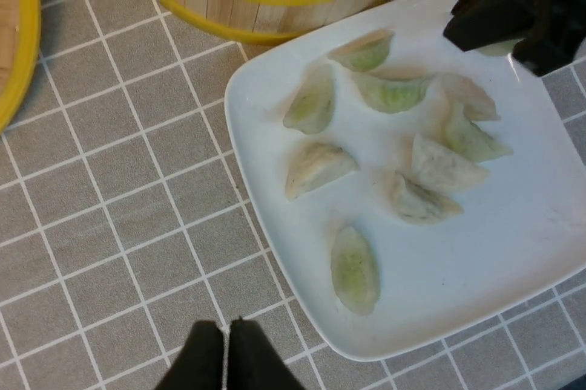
Query: Between the pale green dumpling located at column 354, row 263 and the plate located at column 464, row 266, what's the distance, in centimetres? Format: JSON
Result: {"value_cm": 8.9}
Query: How much jaw opening does the pale green dumpling located at column 354, row 263 require, in centimetres? Format: JSON
Result: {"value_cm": 3.2}
Query: Need to know how long the pale green dumpling located at column 354, row 263 is before moving on. Give it in centimetres. Format: JSON
Result: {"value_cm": 6.2}
